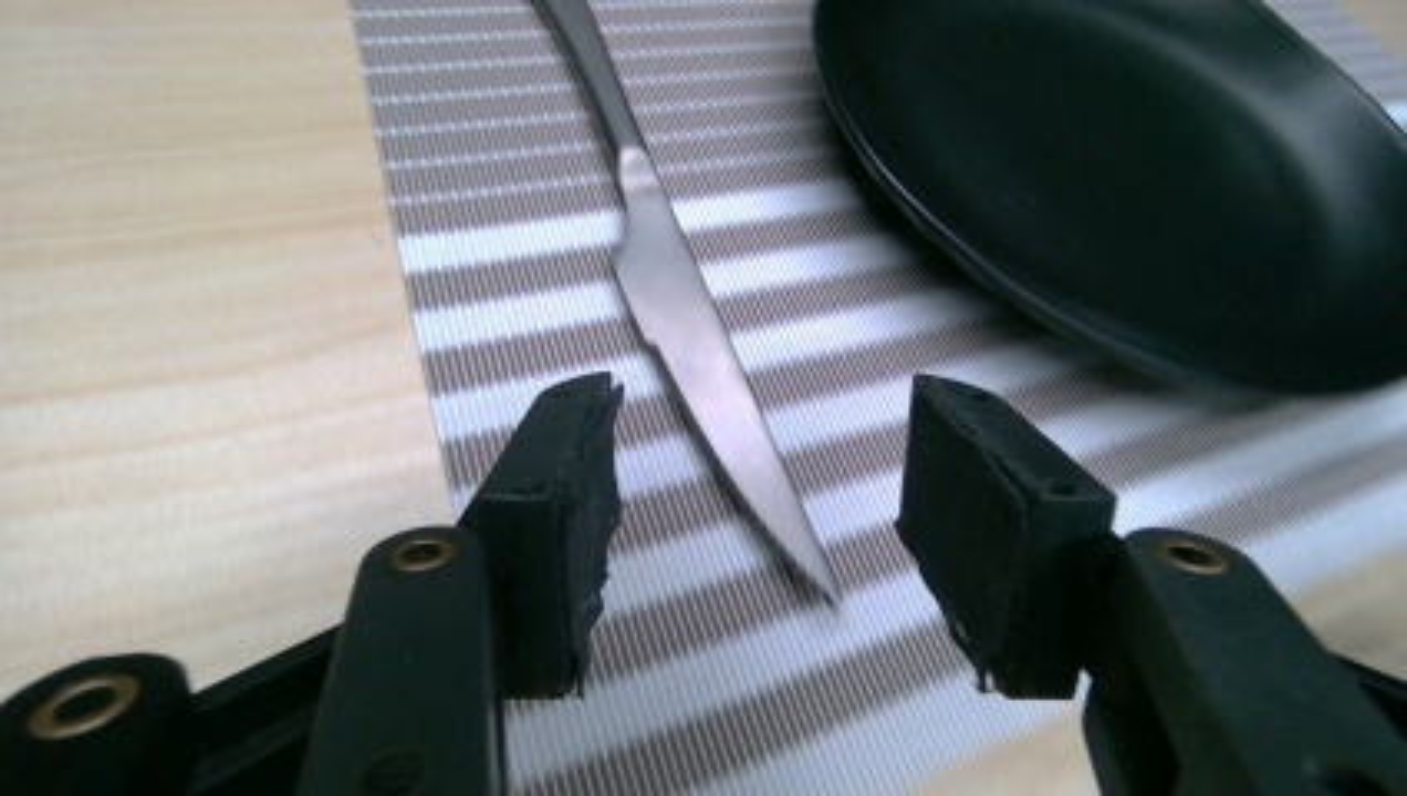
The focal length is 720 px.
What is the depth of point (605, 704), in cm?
13.3
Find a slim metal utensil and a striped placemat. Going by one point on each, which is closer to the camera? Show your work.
Slim metal utensil: at (658, 270), depth ≈ 18.4 cm
Striped placemat: at (764, 694), depth ≈ 13.9 cm
Comparison: 13.9 < 18.4
Answer: striped placemat
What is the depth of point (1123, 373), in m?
0.200
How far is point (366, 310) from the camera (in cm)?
16.4
